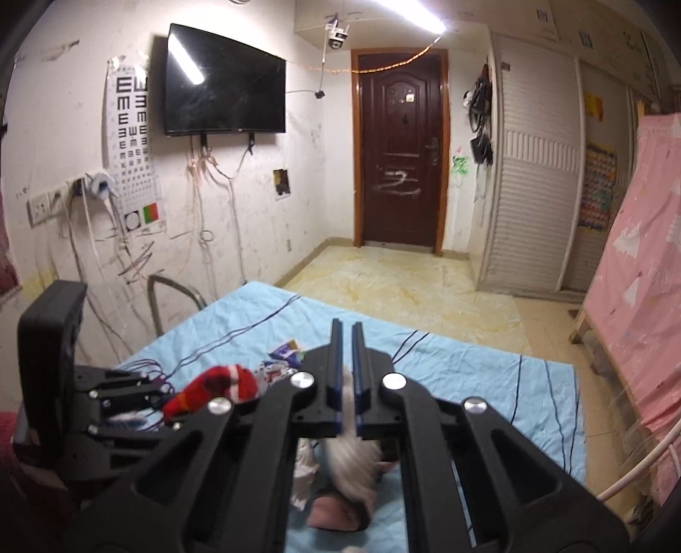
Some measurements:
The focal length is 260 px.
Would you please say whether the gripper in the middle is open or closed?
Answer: Nearly closed, with a narrow gap
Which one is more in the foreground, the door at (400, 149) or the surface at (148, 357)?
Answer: surface at (148, 357)
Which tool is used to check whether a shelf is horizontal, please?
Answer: A spirit level
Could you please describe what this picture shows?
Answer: A black robot gripper reaches over a surface covered in light blue cloth with cables and small items on it, in a room with a wall-mounted screen, a dark red door and pale wardrobe doors.
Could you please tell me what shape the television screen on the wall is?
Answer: Rectangular
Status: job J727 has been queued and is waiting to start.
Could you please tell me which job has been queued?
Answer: The queued job is J727.
